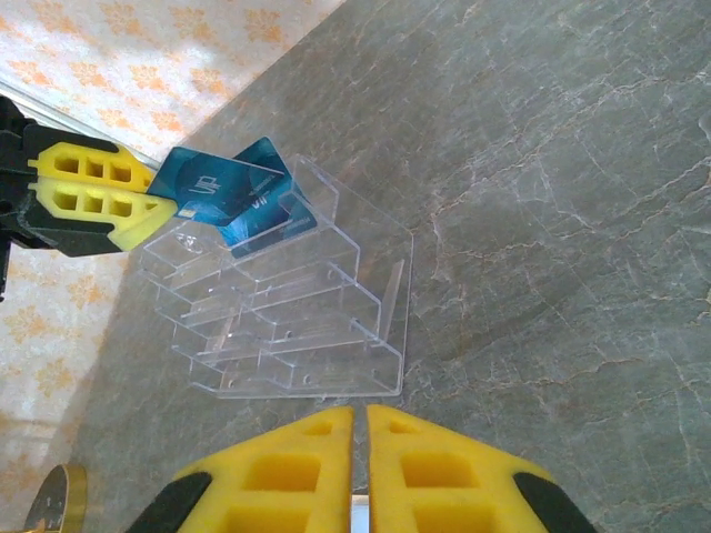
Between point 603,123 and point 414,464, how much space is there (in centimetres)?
21.2

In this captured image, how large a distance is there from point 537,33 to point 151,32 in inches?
20.24

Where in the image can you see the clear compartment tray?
[300,322]

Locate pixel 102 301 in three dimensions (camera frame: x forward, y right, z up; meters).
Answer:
(0.752, -0.449, -0.067)

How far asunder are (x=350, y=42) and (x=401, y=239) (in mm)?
259

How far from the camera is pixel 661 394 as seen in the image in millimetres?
163

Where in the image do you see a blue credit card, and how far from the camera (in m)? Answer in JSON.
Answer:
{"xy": [206, 183], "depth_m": 0.221}

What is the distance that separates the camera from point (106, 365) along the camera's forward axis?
62.2 centimetres

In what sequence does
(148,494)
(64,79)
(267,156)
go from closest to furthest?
(267,156) < (148,494) < (64,79)

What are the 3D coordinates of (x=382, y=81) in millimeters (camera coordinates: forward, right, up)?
(372, 19, 156)

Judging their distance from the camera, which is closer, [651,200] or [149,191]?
[651,200]

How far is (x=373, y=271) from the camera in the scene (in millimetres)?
295

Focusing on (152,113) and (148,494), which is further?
(152,113)

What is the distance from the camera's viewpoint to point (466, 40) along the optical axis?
31.3cm

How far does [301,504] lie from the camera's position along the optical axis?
0.06 meters

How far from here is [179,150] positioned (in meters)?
0.19

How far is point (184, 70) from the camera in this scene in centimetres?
62.1

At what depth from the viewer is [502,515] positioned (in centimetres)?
5.4

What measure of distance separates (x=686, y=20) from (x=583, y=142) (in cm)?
7.0
